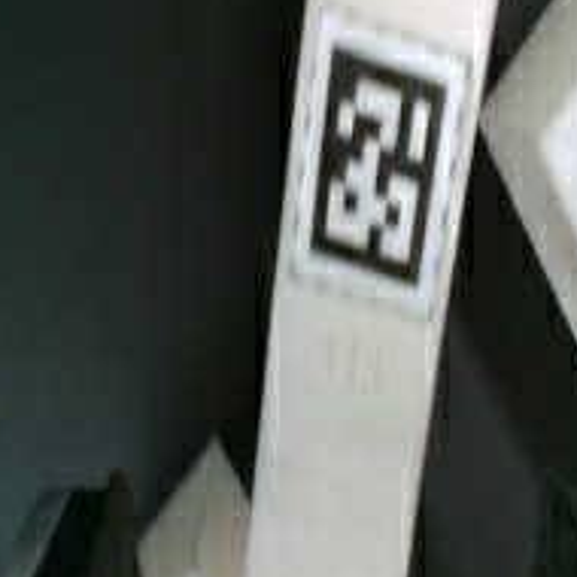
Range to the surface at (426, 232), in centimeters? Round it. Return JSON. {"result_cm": 8}
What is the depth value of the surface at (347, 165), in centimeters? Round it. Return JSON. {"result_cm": 8}
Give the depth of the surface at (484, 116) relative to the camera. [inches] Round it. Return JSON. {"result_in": 4}
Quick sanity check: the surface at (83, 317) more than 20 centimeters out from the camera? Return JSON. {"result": false}
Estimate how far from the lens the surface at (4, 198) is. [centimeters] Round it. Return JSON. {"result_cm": 12}
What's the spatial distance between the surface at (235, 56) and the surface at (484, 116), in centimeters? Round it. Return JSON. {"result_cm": 6}
